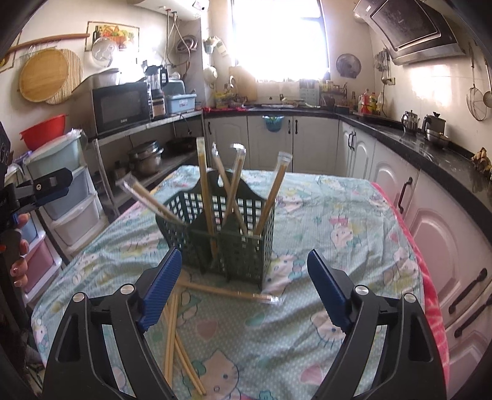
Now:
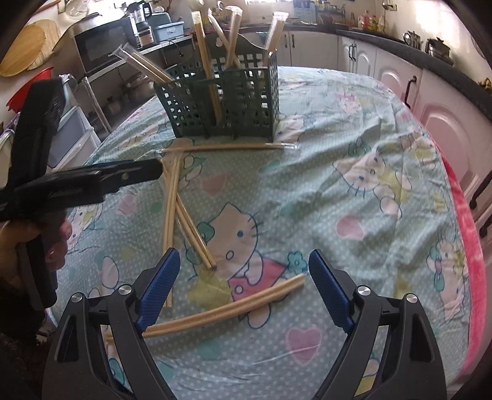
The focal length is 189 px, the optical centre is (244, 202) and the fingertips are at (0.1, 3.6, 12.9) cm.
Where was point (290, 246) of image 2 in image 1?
[262, 387]
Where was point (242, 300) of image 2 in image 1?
out of view
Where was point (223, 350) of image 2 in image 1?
out of view
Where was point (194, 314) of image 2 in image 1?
out of view
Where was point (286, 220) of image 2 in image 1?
[261, 370]
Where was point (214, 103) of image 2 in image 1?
[212, 245]
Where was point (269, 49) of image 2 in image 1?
[268, 200]
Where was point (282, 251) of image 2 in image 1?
[255, 391]
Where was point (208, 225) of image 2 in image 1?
[201, 364]
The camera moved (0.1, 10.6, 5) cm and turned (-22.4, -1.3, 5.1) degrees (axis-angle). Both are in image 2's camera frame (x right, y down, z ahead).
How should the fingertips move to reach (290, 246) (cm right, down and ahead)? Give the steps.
Match in image 1: (262, 387)
Lens distortion: too large to triangulate
Depth by eye ≈ 16.0 cm
Right of the camera ≈ 4.0 cm
Down from the camera ≈ 3.9 cm
Offset = (right, down, depth) - fingertips = (4.0, 3.9, 16.0) - (0.1, 3.6, 12.9) = (3.9, 0.3, 3.1) cm
Between the fingers? no
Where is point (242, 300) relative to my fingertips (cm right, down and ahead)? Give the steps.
Match in image 1: out of view, so can't triangulate
Depth by eye ≈ 13.4 cm
Right of the camera ≈ -0.2 cm
Down from the camera ≈ 7.7 cm
Offset = (right, down, depth) - fingertips = (-0.2, 7.7, 13.4) - (0.1, 3.6, 12.9) = (-0.3, 4.1, 0.5) cm
Between the fingers? no
